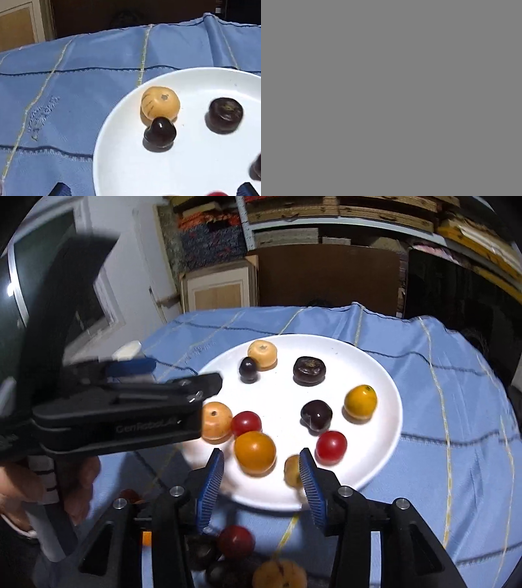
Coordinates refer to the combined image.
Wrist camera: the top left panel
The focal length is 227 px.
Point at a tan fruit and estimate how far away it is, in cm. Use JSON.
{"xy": [160, 103], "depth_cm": 23.7}
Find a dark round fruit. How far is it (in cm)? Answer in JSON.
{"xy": [160, 133], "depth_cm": 21.8}
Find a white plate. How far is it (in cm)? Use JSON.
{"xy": [194, 163], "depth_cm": 22.6}
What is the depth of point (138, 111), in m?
0.254
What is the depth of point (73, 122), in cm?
27.6
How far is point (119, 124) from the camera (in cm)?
23.5
